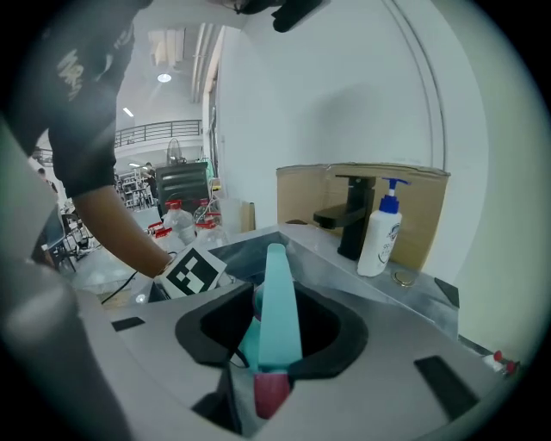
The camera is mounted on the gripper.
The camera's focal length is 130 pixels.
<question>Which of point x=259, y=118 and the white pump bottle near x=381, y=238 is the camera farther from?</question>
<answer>Point x=259, y=118 lies farther out.</answer>
